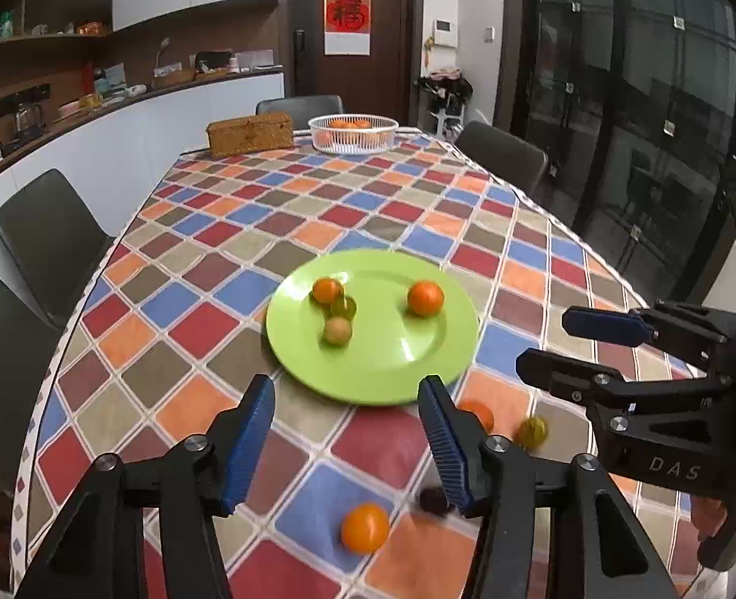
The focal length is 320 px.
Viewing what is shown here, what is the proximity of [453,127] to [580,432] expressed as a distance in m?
2.187

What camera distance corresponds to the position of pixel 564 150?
137.6cm

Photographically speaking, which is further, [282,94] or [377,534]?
[282,94]

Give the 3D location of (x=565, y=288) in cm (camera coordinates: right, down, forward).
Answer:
(29.2, -1.5, 41.3)

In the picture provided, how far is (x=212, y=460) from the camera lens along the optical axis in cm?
7.3

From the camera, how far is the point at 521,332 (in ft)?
1.133

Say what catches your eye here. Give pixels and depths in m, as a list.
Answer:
- tan fruit (337,332): 0.302 m
- green plate (376,363): 0.300 m
- wicker box (250,133): 0.792 m
- small orange tomato (327,291): 0.339 m

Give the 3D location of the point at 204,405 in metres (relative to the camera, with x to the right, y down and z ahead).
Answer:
(-0.147, 0.097, 0.255)

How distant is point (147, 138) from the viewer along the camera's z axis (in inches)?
55.58

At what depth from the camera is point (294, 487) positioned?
8.28 inches

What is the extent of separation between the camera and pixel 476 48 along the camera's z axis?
5.186 ft

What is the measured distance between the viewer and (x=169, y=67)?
1.337 meters

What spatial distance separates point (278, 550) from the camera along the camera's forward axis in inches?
6.74

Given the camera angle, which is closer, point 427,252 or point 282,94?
point 427,252

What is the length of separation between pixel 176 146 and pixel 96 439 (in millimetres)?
1904

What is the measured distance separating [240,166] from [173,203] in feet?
0.755

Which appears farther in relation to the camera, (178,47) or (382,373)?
(178,47)

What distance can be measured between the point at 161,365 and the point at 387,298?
0.262 m
